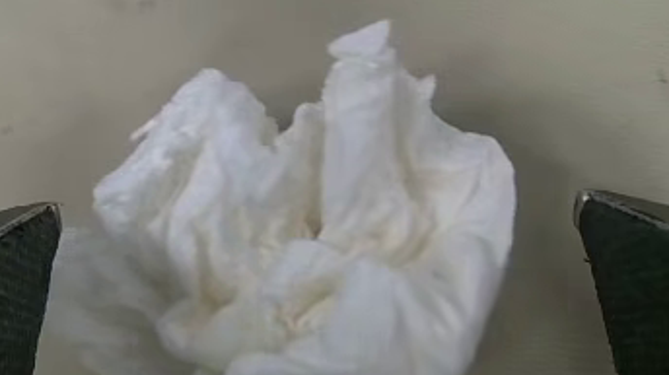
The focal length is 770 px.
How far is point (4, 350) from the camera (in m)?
0.08
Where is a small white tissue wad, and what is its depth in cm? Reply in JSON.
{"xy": [288, 286], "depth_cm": 8.2}
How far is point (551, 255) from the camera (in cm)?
10.1
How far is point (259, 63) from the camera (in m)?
0.12
